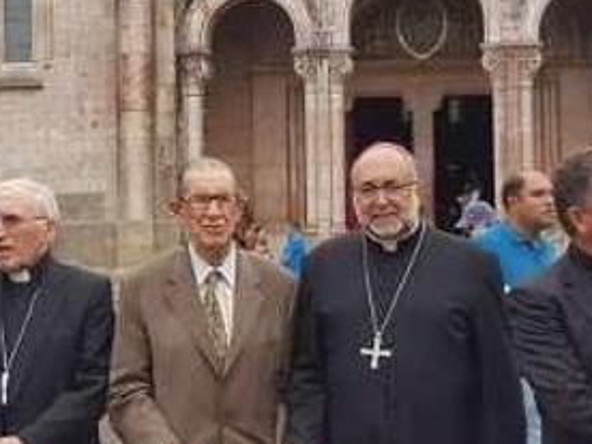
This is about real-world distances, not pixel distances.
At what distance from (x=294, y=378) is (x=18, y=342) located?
872mm

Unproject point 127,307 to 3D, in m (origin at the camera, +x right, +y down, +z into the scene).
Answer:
(-0.51, 0.26, 5.27)

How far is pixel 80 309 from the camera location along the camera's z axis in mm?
5338

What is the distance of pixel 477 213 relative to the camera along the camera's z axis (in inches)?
727

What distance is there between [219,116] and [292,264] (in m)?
15.3

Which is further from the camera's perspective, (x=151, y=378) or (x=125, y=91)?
(x=125, y=91)

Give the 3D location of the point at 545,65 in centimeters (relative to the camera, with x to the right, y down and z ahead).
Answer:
(429, -270, 3093)

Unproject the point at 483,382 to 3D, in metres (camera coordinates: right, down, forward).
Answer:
(0.54, 0.47, 5.14)

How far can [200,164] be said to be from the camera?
17.2 feet

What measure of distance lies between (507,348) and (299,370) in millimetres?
611

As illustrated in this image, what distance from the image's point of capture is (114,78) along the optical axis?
95.4ft

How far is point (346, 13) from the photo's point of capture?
29.2 m

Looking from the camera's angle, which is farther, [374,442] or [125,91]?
[125,91]

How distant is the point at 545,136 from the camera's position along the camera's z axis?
3101 cm

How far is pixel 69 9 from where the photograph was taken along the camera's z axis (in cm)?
2926

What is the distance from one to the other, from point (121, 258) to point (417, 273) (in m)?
23.8

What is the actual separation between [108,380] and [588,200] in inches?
60.3

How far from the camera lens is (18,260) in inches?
209

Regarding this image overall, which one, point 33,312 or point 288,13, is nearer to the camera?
point 33,312

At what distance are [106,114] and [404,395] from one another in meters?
24.6

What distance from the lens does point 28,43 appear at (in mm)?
29429
